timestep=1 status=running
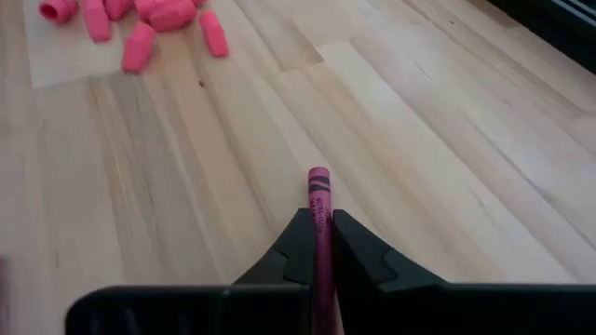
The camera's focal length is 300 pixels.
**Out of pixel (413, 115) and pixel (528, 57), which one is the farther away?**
Pixel (528, 57)

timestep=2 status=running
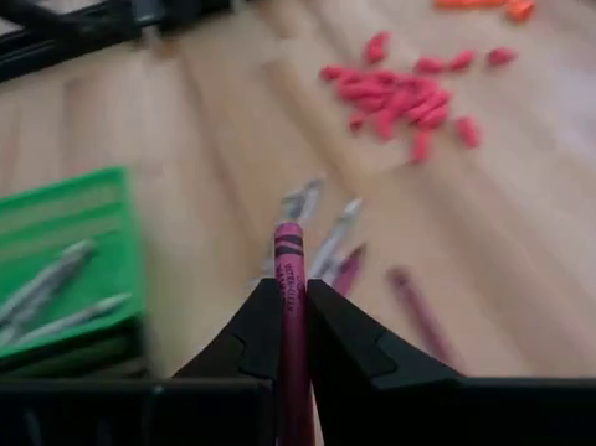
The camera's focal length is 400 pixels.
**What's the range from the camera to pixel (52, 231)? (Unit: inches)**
Roughly 10.7 inches

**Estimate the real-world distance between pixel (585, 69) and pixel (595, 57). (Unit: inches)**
Roughly 0.7 inches

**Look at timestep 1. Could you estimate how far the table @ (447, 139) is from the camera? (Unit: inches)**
Roughly 5.7 inches

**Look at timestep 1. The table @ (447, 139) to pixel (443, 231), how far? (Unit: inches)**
Roughly 1.9 inches

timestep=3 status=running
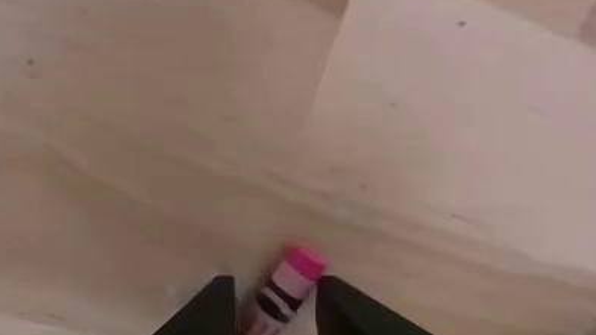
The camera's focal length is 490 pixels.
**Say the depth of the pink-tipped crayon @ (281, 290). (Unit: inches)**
Roughly 4.2 inches

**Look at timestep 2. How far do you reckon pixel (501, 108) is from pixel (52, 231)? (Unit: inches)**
Roughly 13.9 inches

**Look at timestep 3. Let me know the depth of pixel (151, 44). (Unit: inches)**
Roughly 3.5 inches

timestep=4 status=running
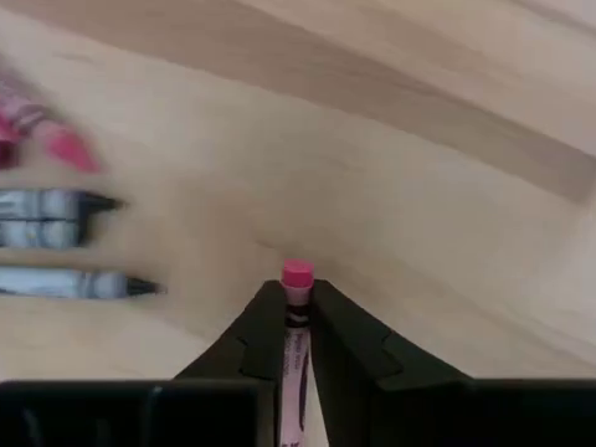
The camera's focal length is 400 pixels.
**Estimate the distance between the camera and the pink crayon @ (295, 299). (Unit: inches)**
Roughly 4.0 inches

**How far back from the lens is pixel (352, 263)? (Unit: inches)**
Roughly 4.6 inches

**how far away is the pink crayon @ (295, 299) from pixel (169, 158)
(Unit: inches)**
Roughly 2.1 inches

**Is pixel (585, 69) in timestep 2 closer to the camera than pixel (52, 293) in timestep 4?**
No

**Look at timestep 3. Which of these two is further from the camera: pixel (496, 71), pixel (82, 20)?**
Pixel (496, 71)

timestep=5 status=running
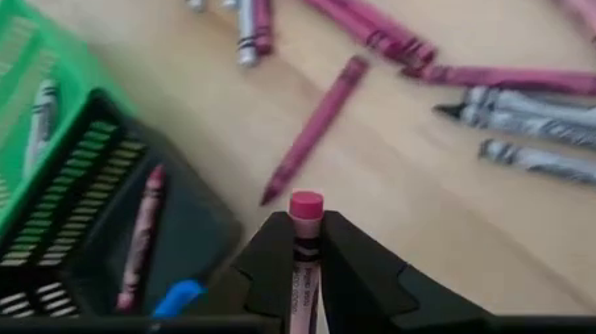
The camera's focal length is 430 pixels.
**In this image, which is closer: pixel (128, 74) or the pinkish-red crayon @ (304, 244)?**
The pinkish-red crayon @ (304, 244)

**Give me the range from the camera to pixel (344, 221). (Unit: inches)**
Roughly 4.0 inches

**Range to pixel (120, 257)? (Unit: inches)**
Roughly 10.5 inches

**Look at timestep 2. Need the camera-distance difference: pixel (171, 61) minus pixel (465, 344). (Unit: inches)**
Roughly 7.6 inches

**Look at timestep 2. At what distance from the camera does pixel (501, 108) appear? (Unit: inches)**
Roughly 13.1 inches

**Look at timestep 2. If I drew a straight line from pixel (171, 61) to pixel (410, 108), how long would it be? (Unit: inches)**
Roughly 10.0 inches

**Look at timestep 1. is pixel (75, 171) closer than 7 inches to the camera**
Yes

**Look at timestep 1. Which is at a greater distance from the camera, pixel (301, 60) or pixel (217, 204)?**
Pixel (301, 60)

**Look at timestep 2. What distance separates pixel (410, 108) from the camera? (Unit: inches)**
Roughly 13.2 inches

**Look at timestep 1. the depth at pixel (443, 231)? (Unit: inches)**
Roughly 4.7 inches

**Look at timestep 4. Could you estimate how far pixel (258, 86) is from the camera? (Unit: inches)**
Roughly 4.3 inches

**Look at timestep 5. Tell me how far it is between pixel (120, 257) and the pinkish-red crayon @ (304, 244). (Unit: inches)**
Roughly 8.0 inches

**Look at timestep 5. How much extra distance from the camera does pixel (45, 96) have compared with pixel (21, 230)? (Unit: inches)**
Roughly 2.2 inches

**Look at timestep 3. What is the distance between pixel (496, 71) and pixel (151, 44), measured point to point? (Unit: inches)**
Roughly 2.7 inches

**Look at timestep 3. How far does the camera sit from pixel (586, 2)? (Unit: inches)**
Roughly 4.3 inches

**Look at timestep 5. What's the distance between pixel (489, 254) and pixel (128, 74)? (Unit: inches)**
Roughly 9.4 inches

